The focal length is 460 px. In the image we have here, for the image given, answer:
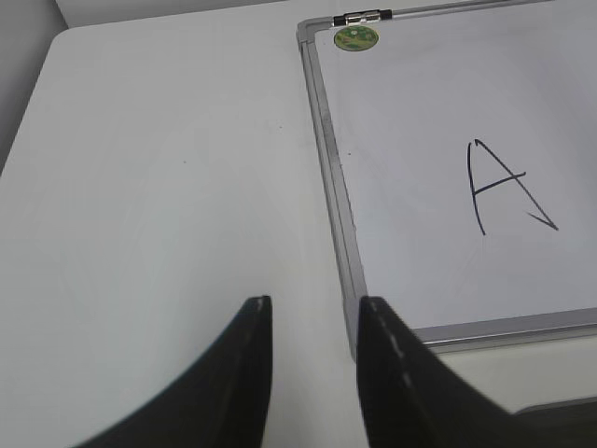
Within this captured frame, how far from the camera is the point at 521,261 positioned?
385 mm

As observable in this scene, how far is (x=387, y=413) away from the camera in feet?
0.288

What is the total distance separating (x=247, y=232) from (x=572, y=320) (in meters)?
0.273

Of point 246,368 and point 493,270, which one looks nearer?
point 246,368

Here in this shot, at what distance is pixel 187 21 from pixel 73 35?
16.5 cm

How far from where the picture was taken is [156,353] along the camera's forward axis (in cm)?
36.3

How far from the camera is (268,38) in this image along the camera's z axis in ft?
2.026

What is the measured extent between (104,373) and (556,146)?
0.458 meters

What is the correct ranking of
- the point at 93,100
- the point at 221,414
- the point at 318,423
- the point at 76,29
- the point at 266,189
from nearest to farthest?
the point at 221,414 < the point at 318,423 < the point at 266,189 < the point at 93,100 < the point at 76,29

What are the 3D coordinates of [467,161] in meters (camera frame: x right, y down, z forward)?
(0.168, -0.047, 0.457)

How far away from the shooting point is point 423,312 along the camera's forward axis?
1.197 ft

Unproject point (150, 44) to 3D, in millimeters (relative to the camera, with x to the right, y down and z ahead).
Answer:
(-202, -225, 632)

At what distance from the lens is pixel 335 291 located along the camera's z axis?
0.384 metres

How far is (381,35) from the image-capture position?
59.9cm

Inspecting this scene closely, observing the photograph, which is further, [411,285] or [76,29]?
[76,29]

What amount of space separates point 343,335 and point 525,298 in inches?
5.78

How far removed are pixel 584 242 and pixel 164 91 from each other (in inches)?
18.70

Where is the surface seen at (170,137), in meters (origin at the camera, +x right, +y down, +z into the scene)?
(-0.143, -0.079, 0.514)

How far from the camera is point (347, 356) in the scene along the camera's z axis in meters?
0.351

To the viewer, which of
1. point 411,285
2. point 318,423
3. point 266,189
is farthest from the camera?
point 266,189

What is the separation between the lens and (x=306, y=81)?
55.6 cm

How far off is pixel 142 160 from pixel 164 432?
46.3cm

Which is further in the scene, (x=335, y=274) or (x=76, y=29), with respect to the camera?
(x=76, y=29)
